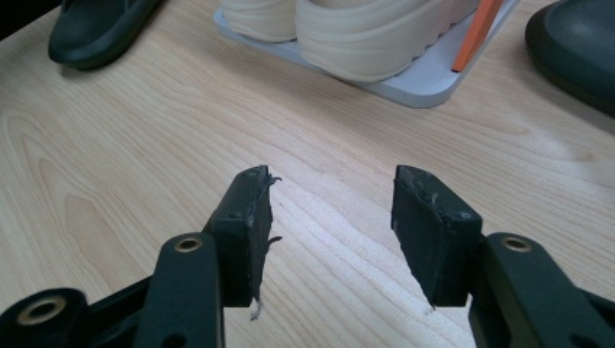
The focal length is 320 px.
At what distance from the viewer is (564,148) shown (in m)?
0.182

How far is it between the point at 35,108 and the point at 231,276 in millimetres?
352

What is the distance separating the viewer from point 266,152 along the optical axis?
0.222 metres

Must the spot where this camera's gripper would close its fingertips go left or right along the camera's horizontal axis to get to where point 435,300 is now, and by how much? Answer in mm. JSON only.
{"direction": "right", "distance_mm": 23}

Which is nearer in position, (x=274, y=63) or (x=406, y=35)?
(x=406, y=35)

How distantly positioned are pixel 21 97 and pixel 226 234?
1.255ft

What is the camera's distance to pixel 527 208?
16.8cm

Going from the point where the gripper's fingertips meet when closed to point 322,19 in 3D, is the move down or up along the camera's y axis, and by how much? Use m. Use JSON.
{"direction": "up", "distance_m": 0.101}

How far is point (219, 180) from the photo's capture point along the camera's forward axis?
21.7cm

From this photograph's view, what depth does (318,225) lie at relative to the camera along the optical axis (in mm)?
186

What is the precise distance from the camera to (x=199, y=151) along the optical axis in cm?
23.5

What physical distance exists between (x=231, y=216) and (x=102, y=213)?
0.197 meters

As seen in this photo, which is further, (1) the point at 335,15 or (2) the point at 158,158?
(2) the point at 158,158

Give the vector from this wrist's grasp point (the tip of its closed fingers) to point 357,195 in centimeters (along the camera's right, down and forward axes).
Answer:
(2.2, 0.6, 7.9)

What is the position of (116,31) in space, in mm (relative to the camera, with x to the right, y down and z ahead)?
(-189, -142, 312)

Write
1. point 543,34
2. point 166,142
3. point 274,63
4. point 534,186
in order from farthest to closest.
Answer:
point 274,63
point 166,142
point 543,34
point 534,186

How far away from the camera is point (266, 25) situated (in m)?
0.251

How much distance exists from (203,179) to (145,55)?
0.182m

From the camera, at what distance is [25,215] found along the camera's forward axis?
0.234 m

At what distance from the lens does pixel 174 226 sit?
0.204 m

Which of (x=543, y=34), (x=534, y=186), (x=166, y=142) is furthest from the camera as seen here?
(x=166, y=142)

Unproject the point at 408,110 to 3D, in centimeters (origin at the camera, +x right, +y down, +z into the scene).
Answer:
(7.0, -4.3, 21.8)

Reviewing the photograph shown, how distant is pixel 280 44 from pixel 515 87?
18.1cm

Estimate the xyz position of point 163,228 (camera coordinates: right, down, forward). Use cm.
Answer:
(-9.4, 3.6, 20.5)

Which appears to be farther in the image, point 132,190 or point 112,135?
point 112,135

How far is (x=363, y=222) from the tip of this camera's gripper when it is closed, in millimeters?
76
